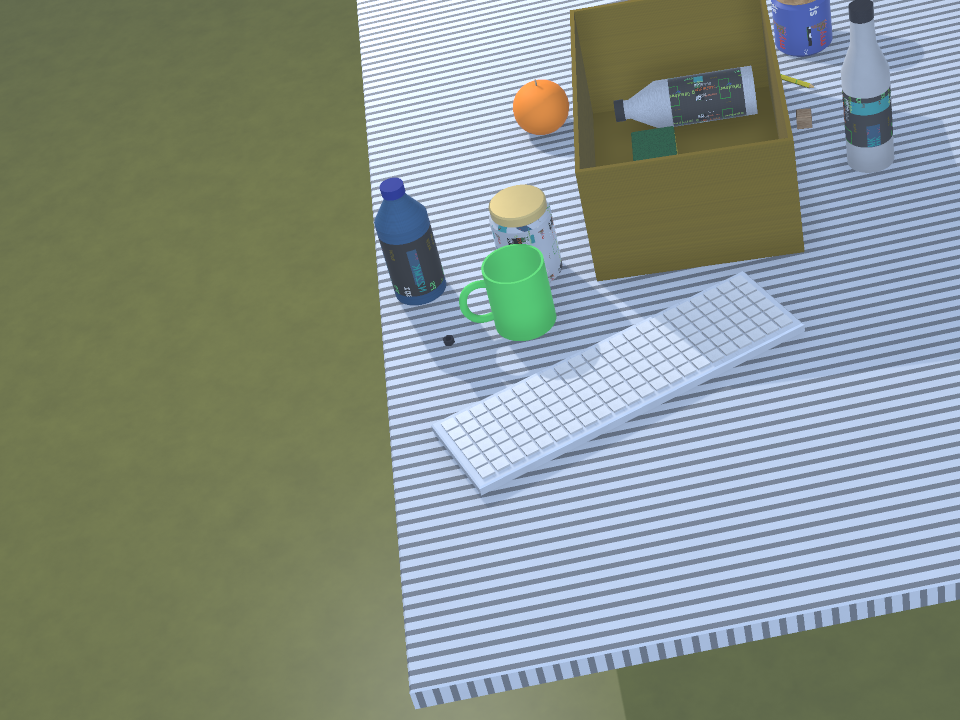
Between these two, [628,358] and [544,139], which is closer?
[628,358]

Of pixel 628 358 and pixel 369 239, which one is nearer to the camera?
pixel 628 358

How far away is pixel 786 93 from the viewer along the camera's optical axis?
2.422m

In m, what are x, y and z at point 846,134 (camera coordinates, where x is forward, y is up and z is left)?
(2.241, 0.290, -0.471)

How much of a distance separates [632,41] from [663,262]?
38.6cm

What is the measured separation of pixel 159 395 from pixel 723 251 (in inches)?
58.85

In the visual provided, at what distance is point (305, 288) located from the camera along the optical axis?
3488 millimetres

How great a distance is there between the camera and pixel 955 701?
246.3 centimetres

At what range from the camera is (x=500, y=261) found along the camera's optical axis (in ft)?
7.040

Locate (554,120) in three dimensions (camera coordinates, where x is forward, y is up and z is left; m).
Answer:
(2.425, 0.333, -0.104)

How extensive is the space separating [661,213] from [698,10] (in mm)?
386

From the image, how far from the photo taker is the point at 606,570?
1.836 metres

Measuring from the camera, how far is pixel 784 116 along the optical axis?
2.088 meters

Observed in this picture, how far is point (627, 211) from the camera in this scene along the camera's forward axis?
2124 mm

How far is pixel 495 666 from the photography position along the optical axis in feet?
5.807

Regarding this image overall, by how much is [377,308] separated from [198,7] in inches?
56.71

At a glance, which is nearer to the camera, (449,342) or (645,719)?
(449,342)
